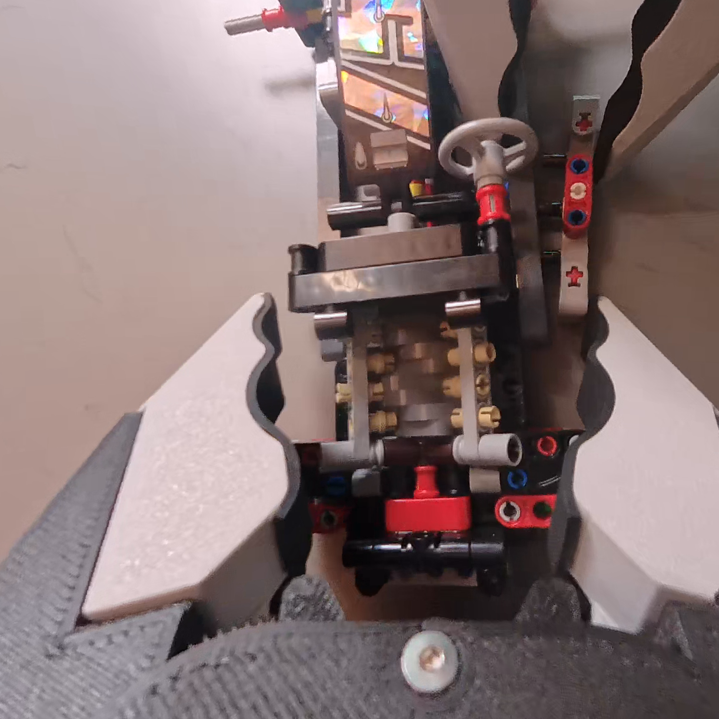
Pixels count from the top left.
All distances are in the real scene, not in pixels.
For the log: distance between the point at x=252, y=392 and the point at x=24, y=393? 15 cm.
Quick check: how far is the point at x=479, y=5 from the point at x=593, y=566? 11 cm.
How far is the point at x=73, y=244 from the point at x=626, y=188? 21 cm.
